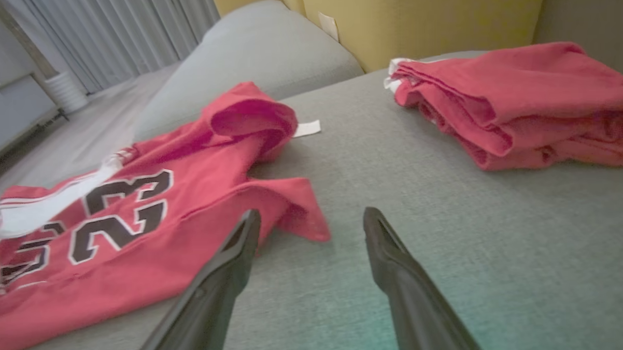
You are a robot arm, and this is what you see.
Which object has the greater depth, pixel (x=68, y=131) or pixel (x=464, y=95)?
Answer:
Pixel (x=68, y=131)
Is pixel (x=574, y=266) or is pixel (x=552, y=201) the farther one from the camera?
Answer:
Pixel (x=552, y=201)
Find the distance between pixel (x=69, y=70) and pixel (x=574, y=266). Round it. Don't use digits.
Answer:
One hundred seventy-five inches
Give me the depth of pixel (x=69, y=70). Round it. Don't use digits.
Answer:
One hundred twenty inches
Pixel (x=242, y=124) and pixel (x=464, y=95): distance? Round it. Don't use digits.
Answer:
Six inches
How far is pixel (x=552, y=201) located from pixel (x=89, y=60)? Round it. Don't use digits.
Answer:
One hundred seventy-three inches
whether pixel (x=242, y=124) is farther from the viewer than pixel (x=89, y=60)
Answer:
No
